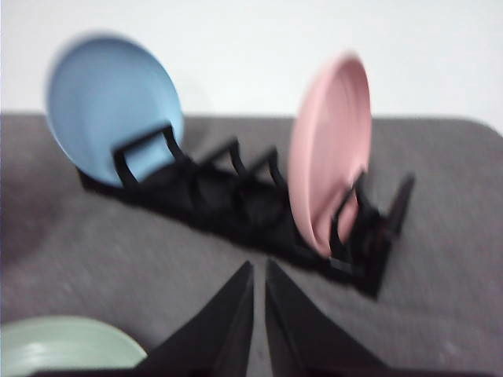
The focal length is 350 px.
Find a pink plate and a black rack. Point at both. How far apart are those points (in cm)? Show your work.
Pink plate: at (332, 129), depth ~ 39.0 cm
Black rack: at (245, 208), depth ~ 41.8 cm
Offset across the image ~ 13.2 cm
Depth offset = 41.8 - 39.0 = 2.8 cm
Total distance = sqrt(offset across the image**2 + depth offset**2) = sqrt(13.2**2 + 2.8**2) = 13.5 cm
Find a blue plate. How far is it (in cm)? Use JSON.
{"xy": [112, 94], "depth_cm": 47.8}
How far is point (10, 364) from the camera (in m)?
0.261
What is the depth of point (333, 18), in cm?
64.3
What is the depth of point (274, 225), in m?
0.417
